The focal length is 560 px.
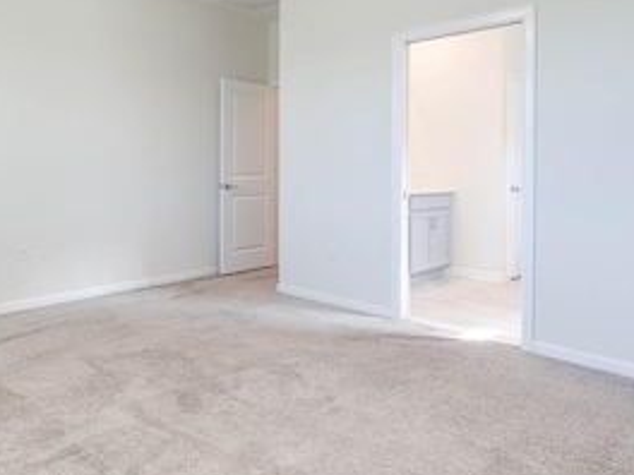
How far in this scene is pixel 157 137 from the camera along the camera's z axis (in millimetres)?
5005

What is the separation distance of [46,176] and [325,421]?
9.68 feet

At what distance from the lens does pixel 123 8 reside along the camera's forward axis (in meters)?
4.52

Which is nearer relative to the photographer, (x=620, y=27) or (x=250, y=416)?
(x=250, y=416)

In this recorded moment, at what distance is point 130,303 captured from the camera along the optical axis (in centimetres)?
441

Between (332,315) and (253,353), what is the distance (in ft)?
3.64

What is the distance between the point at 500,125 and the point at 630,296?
2.99 m

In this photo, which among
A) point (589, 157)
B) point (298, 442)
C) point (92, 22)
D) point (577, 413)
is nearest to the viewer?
point (298, 442)

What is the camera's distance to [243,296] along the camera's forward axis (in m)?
4.87

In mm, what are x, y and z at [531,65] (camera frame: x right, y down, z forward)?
(1221, -1046, 3524)

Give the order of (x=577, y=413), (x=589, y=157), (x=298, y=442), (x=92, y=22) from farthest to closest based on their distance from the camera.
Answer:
(x=92, y=22) > (x=589, y=157) > (x=577, y=413) > (x=298, y=442)

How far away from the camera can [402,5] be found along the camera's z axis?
13.2ft

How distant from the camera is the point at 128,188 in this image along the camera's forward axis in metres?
4.80

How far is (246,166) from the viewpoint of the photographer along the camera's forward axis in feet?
19.3

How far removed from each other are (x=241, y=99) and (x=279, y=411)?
12.8ft

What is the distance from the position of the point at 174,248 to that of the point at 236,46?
223cm

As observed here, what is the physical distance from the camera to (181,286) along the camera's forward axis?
16.8 ft

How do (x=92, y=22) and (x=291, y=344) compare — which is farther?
(x=92, y=22)

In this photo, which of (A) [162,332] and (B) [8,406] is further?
(A) [162,332]

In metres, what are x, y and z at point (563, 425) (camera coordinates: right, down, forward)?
(1.00, 0.78, 2.74)

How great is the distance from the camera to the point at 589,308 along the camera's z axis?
3527mm

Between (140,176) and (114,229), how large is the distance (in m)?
0.55

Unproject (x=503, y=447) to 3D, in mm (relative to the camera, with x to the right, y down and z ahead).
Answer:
(687, 809, 2498)
